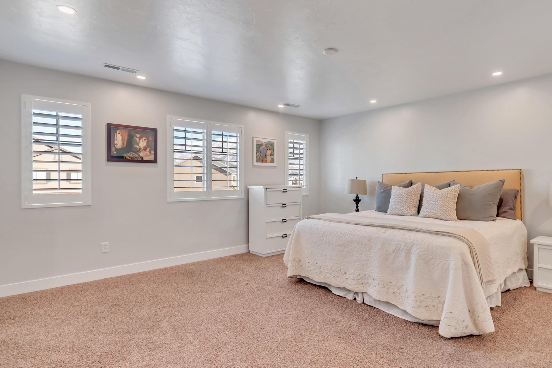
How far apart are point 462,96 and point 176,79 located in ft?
11.5

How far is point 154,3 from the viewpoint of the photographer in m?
2.20

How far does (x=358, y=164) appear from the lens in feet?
17.2

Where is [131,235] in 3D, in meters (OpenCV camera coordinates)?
(-1.70, 0.62, 4.02)

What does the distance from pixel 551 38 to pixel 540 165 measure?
4.79 ft

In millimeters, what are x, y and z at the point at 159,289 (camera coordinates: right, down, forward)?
(-1155, 1066, 3382)

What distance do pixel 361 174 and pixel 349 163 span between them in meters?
0.31

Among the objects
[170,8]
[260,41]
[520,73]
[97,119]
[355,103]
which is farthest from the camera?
[355,103]

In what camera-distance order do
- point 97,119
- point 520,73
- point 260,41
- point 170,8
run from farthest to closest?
point 97,119
point 520,73
point 260,41
point 170,8

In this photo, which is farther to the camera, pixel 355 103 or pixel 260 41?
pixel 355 103

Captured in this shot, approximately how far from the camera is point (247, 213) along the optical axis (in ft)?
16.5

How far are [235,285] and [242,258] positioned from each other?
118cm

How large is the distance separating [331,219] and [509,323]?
5.71ft

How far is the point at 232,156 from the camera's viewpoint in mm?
4835

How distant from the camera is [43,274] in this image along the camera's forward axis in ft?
11.5

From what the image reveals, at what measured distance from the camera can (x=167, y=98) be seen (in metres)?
4.30

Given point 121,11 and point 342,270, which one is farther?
point 342,270

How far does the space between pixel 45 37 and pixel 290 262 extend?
9.47 feet

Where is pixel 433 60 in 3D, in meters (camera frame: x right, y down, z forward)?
(1.51, -1.18, 2.97)

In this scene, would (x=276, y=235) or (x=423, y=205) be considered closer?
(x=423, y=205)

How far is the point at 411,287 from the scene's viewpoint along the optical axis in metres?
2.33

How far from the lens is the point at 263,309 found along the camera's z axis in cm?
274

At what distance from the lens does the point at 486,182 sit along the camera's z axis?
11.9 ft
